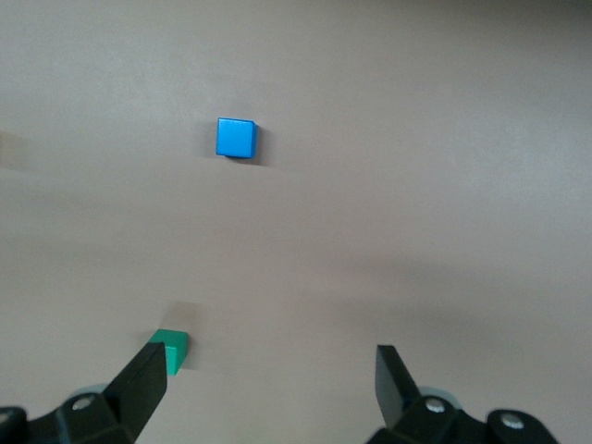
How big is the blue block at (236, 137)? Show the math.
Real size ≈ 5.1 cm
Edges: (217, 136), (255, 139)
Size in pixels = sqrt((255 - 217)^2 + (139 - 136)^2) = 38 px
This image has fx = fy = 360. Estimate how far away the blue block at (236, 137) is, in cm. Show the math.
Depth = focal length * real size / size in pixels = 360 * 5.1 / 38 = 48.3 cm
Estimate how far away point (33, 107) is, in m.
0.53
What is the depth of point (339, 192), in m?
0.55
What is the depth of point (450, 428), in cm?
9.7
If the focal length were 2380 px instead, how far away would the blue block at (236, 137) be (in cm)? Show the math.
Depth = focal length * real size / size in pixels = 2380 * 5.1 / 38 = 319.4 cm
